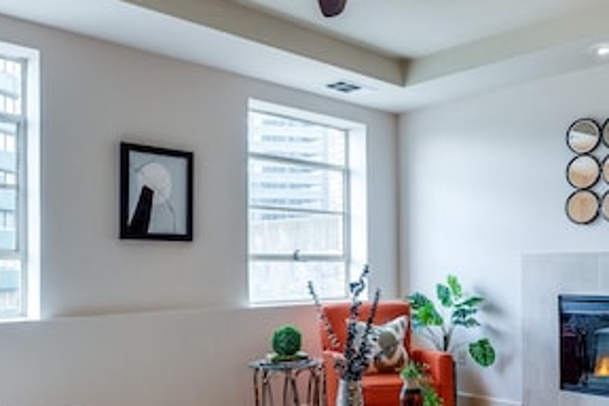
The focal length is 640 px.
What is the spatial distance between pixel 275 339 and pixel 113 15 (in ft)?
6.68

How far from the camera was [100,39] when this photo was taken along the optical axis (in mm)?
4075

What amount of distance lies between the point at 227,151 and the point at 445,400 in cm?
229

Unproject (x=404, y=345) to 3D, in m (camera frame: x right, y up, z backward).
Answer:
(0.70, -0.99, -4.29)

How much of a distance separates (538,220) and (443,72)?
4.25 feet

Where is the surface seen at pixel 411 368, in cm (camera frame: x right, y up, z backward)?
(43, -66, -245)

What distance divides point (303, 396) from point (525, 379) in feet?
5.47

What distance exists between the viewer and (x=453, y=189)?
526 cm

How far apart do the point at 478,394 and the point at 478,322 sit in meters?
0.58

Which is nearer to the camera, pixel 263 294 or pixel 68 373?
pixel 68 373

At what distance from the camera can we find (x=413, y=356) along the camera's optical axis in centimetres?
424

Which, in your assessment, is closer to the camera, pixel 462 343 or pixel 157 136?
pixel 157 136

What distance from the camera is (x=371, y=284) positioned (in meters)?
5.45

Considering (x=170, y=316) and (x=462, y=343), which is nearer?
(x=170, y=316)

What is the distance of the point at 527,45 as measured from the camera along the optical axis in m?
4.15

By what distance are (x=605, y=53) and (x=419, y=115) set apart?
71.8 inches

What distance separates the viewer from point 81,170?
155 inches

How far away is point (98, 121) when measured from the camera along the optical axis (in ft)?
13.3

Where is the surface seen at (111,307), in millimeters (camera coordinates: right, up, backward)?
(-1161, -651, -3973)

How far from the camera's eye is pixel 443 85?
490 centimetres

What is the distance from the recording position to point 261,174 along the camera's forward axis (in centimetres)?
496
